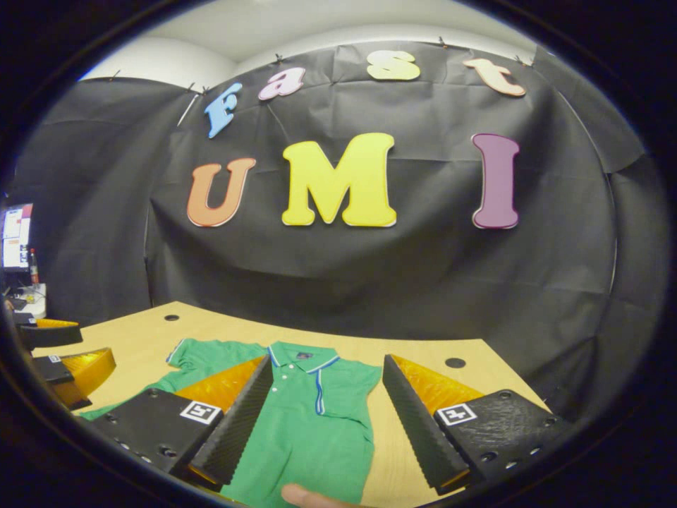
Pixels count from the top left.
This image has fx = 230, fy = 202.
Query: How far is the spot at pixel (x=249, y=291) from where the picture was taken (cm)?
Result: ~70.7 centimeters
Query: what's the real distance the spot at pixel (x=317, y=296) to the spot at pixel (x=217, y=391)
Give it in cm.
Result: ~57.7 centimeters
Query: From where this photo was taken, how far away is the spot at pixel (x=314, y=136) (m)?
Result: ~0.643 meters
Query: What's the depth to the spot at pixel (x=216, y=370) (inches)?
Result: ~14.4 inches
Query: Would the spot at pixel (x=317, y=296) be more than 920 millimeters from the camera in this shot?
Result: no
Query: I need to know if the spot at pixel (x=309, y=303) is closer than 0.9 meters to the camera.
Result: yes
